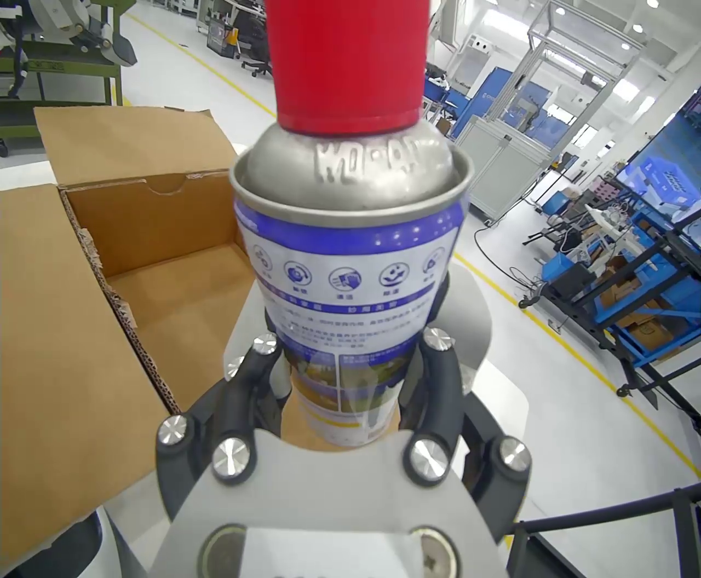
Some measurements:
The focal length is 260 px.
(1) Is point [167, 259] at less than 11 in from the camera?
1. Yes
2. No
Solution: 2.
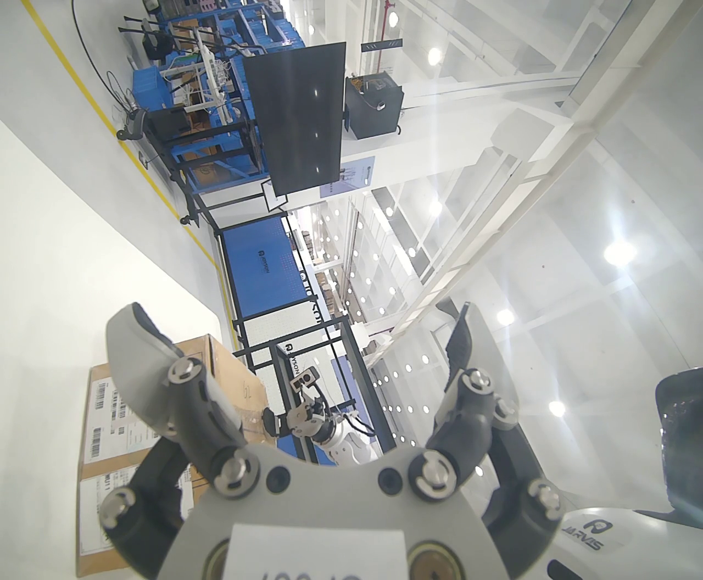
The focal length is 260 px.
(2) Is point [85, 268] at less than 30 in from the camera?
1. No
2. Yes
Solution: 2.
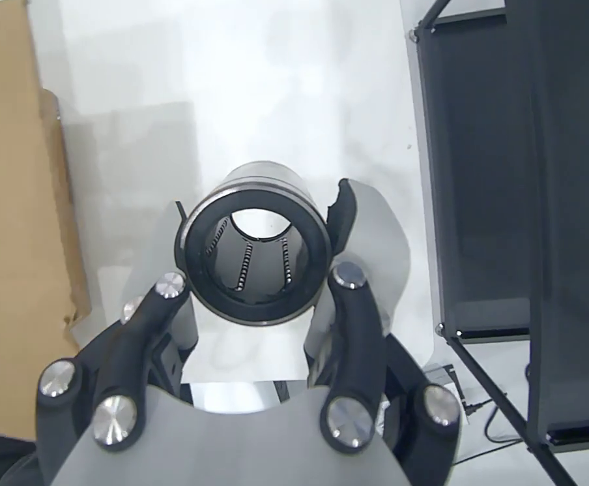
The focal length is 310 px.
(3) Is point [46, 428] at less than 1.5 in from the camera?
1. No
2. Yes
Solution: 1.
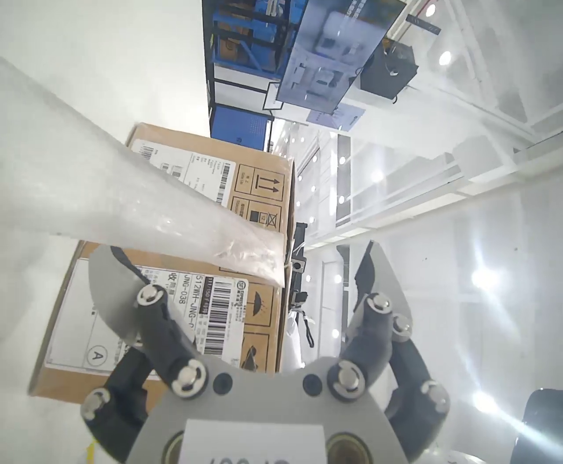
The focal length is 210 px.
(4) Is point [462, 239] at less than 100 in from the camera?
1. Yes
2. No
Solution: 2.
